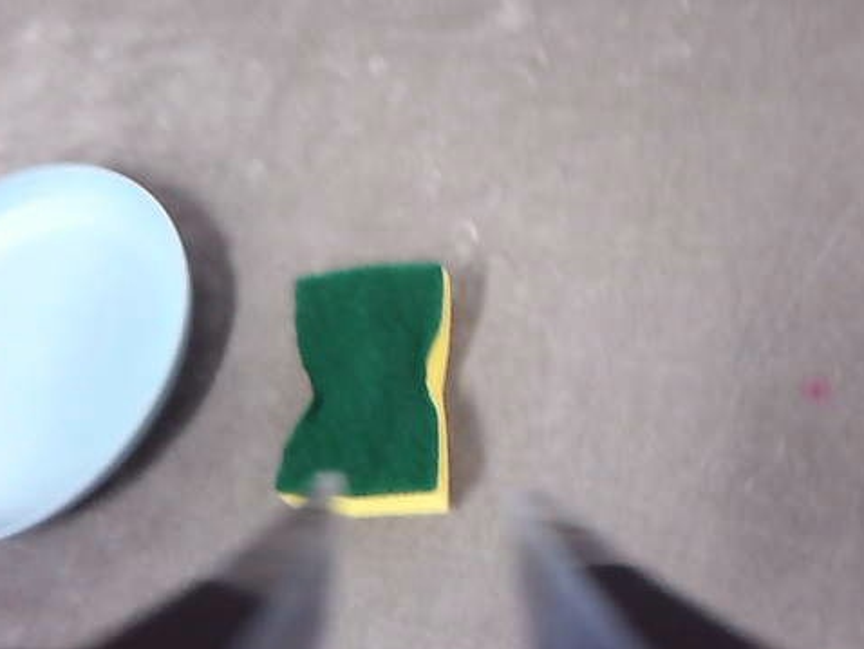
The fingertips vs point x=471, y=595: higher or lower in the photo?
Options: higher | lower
higher
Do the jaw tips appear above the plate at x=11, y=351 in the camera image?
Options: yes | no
no
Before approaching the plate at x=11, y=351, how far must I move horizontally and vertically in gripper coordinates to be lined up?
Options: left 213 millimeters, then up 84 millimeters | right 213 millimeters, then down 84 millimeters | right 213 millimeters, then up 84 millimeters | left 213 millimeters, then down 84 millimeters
left 213 millimeters, then down 84 millimeters
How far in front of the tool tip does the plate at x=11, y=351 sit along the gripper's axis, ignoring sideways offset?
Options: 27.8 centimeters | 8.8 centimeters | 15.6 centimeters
27.8 centimeters
